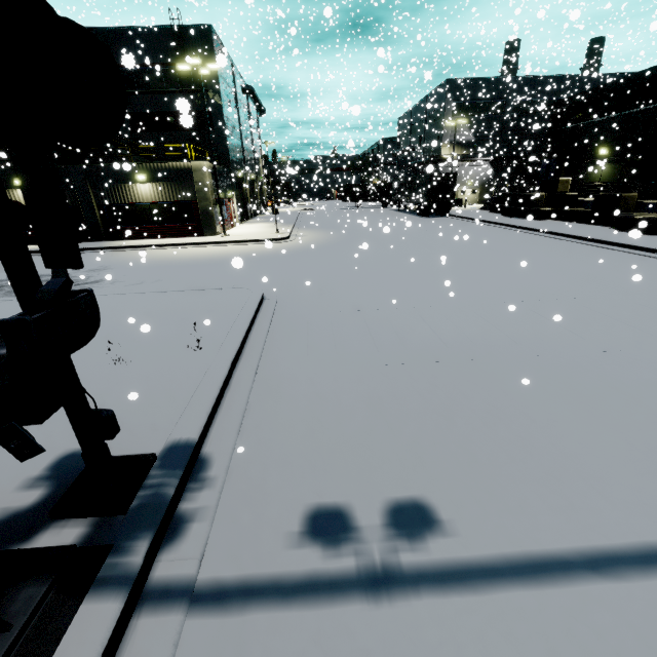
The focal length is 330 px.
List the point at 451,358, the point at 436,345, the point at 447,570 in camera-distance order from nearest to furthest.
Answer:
1. the point at 447,570
2. the point at 451,358
3. the point at 436,345

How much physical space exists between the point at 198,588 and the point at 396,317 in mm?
6588

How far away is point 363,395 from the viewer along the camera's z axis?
512 cm

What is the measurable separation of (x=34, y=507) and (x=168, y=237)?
2409cm

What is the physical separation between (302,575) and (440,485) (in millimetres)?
1679

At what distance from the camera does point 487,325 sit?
7461 mm

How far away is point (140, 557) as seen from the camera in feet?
8.84

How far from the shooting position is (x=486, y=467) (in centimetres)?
376

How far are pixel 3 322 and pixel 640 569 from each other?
5.25m

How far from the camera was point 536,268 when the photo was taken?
1219 centimetres

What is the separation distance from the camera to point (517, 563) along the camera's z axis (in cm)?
279

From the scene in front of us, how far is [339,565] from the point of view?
9.32ft

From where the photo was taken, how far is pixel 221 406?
4910 mm

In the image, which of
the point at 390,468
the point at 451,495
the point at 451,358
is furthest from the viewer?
the point at 451,358

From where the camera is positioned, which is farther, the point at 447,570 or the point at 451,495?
the point at 451,495

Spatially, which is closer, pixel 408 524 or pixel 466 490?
pixel 408 524

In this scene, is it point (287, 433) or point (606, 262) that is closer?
point (287, 433)

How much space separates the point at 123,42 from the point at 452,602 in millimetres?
37880

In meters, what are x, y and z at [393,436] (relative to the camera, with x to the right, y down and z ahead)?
(0.85, 1.41, 4.26)

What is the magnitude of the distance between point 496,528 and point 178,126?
34716mm

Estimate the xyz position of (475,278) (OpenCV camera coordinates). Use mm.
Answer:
(5027, -1699, 11211)

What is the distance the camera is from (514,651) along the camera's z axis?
227 cm

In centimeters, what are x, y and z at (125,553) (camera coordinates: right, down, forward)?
(-168, 186, 271)
